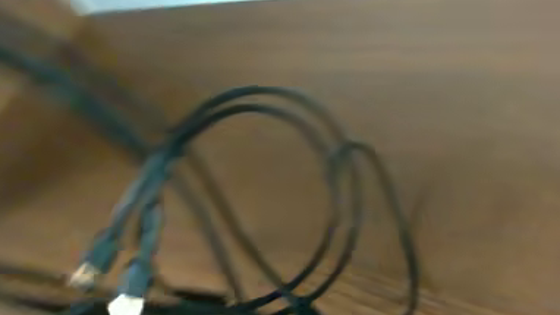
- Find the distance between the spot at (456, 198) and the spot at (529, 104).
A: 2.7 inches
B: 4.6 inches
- B
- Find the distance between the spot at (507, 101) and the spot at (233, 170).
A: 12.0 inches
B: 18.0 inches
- A
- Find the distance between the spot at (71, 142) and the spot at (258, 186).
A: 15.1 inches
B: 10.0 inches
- A
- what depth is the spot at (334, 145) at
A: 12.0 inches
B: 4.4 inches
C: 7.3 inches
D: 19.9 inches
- D
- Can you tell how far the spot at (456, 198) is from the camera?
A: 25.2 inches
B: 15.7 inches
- B
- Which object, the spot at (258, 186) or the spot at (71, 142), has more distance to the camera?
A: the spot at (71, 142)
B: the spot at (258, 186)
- A
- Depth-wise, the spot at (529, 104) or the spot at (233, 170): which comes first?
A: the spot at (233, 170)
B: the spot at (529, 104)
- B
